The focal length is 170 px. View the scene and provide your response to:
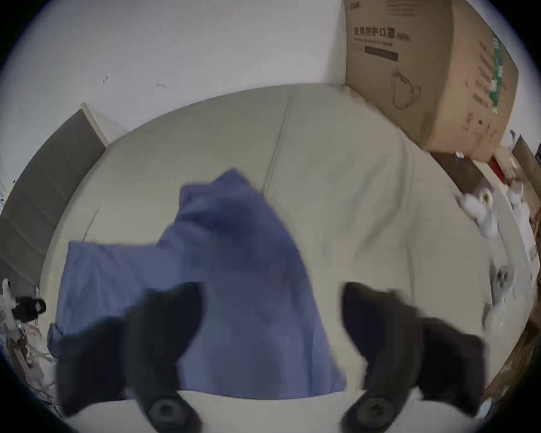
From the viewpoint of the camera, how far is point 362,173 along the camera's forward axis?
0.886ft

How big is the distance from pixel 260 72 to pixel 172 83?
1.424 ft

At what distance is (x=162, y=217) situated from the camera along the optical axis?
0.888 feet

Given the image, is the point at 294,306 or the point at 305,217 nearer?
the point at 294,306

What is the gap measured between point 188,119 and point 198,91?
26.8 cm

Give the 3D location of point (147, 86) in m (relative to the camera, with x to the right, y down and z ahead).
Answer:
(-0.628, -0.660, 0.543)

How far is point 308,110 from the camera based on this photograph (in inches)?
16.85

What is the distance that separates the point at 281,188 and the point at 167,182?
250 mm

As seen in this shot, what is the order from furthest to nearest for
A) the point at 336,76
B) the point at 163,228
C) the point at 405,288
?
the point at 336,76
the point at 163,228
the point at 405,288

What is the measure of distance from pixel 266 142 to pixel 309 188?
16.2cm

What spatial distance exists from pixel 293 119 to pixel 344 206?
294 millimetres

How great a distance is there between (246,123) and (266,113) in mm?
74

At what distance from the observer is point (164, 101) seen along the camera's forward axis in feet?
2.104

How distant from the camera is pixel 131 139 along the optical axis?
585 mm

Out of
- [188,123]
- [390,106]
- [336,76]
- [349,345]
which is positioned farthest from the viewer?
[336,76]

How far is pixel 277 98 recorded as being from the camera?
20.25 inches

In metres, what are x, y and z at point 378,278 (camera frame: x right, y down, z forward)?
(0.133, 0.078, 0.175)

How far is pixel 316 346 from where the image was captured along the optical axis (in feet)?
0.476

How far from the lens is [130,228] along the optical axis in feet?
0.883

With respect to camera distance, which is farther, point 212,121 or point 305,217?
point 212,121

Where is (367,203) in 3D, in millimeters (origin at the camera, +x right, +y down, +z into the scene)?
(148, -19, 234)

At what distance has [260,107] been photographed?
48.2cm
